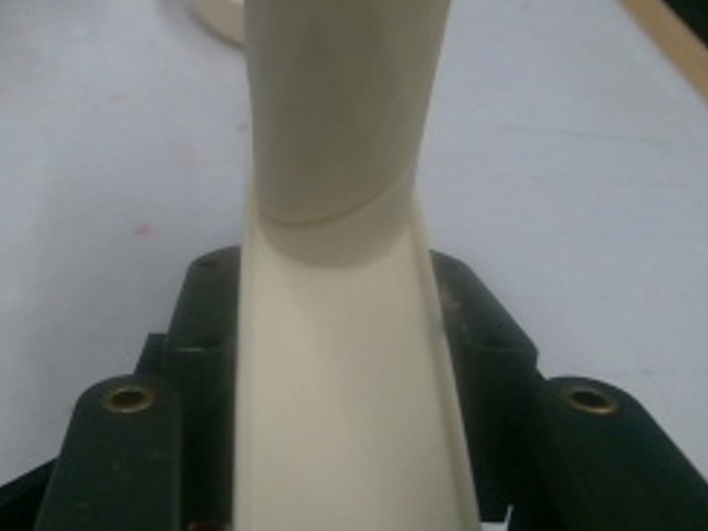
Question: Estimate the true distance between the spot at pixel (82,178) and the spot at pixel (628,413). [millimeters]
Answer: 164 mm

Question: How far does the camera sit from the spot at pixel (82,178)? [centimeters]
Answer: 18.4 cm

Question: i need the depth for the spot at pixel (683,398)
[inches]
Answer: 8.7 in

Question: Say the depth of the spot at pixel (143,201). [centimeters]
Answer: 18.8 cm

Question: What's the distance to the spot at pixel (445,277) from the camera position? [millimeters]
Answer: 100 mm

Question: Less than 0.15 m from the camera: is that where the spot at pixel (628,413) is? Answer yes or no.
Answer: yes

